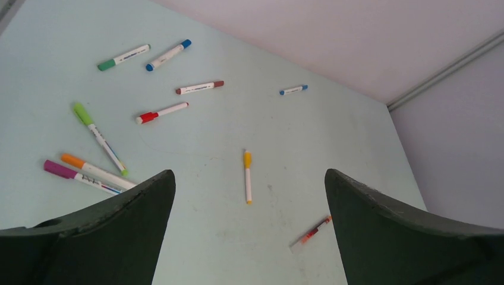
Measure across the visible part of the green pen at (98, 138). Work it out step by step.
Physical size ≈ 14.1 cm
Opposite edges: (75, 104), (124, 175)
Size in the image = sqrt((124 - 75)^2 + (175 - 104)^2) = 86 px
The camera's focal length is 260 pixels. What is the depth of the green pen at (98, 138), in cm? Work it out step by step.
Depth = focal length * physical size / size in the image = 260 * 14.1 / 86 = 42.6 cm
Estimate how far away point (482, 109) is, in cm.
78.3
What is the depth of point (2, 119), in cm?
35.6
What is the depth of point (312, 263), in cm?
50.5
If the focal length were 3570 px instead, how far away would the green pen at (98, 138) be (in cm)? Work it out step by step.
Depth = focal length * physical size / size in the image = 3570 * 14.1 / 86 = 585.3 cm
